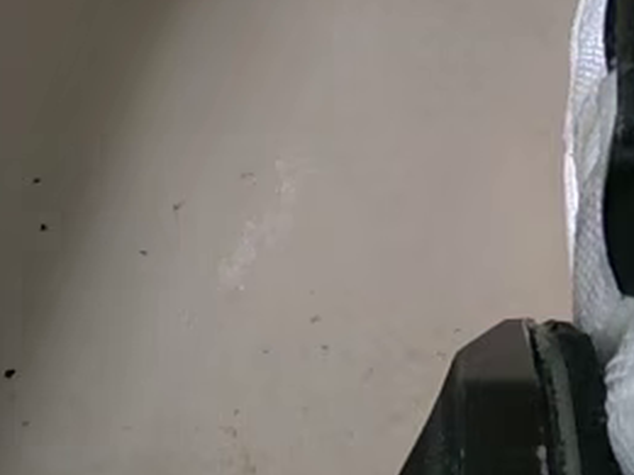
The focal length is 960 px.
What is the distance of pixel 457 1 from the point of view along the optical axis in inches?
7.42

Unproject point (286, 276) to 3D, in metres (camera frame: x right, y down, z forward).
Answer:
(-0.005, 0.006, 0.156)

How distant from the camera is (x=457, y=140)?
6.50 inches

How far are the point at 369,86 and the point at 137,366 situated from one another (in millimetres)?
66

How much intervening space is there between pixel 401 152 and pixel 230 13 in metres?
0.06

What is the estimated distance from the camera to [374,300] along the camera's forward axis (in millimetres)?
148

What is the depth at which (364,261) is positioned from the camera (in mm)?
153

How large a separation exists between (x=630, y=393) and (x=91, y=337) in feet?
0.36

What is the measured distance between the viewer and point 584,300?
2.87 inches

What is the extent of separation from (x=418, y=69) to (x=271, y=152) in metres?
0.03

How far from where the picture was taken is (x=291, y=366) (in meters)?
0.14

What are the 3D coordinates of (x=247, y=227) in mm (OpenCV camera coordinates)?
(-11, -2, 164)

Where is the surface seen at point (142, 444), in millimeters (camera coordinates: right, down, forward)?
(-25, 30, 143)

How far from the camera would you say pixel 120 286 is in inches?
6.41

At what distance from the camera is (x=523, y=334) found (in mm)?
74

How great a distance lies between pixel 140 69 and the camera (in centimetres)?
19.8

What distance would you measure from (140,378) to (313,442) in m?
0.03

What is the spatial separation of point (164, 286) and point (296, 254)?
22mm
